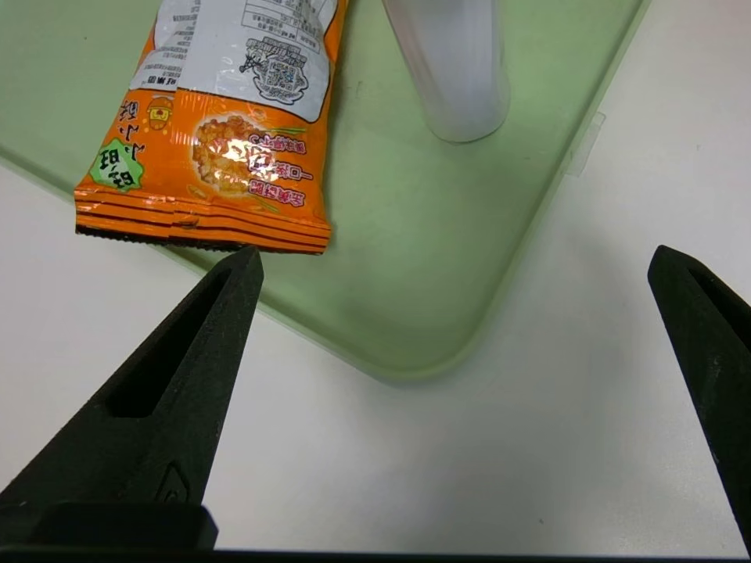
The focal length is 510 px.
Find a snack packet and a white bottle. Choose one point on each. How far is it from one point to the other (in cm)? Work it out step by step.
Snack packet: at (203, 178), depth ≈ 20.6 cm
White bottle: at (449, 34), depth ≈ 15.5 cm
Offset across the image ≈ 10.2 cm
Depth offset = 20.6 - 15.5 = 5.1 cm
Distance = √(offset across the image² + depth offset²) = √(10.2² + 5.1²) = 11.4 cm
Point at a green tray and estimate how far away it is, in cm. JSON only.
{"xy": [435, 204], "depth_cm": 22.0}
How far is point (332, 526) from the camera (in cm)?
20.0
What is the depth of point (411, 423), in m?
0.20
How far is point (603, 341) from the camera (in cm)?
19.3
